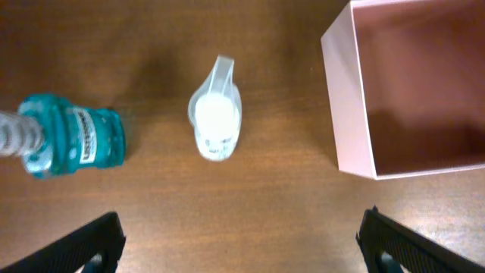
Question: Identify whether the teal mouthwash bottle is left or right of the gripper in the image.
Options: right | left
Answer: left

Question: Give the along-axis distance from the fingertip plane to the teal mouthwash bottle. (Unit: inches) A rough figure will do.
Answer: 5 inches.

